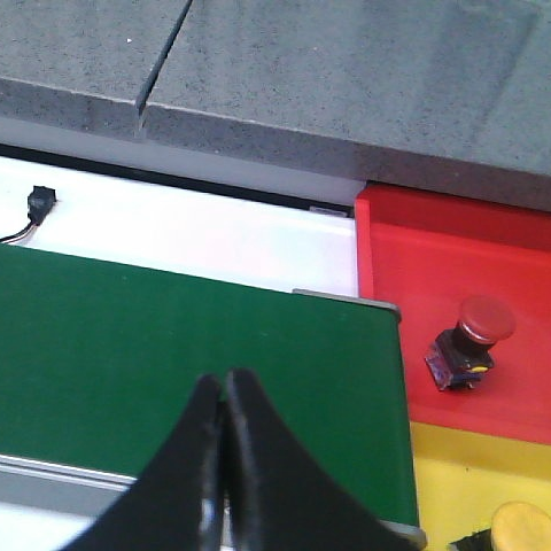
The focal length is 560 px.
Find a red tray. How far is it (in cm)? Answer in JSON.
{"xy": [434, 249], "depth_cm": 55.4}
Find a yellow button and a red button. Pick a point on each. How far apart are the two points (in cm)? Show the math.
Yellow button: pixel (524, 527), depth ≈ 29.8 cm
Red button: pixel (484, 316), depth ≈ 39.8 cm
Difference across the image ≈ 10.4 cm
Depth difference = 39.8 - 29.8 = 10.0 cm
Distance = √(difference across the image² + depth difference²) = √(10.4² + 10.0²) = 14.4 cm
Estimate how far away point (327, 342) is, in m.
0.38
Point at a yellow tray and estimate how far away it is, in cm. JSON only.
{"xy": [470, 473], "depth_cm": 39.7}
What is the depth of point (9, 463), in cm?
30.5
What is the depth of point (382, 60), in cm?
61.2
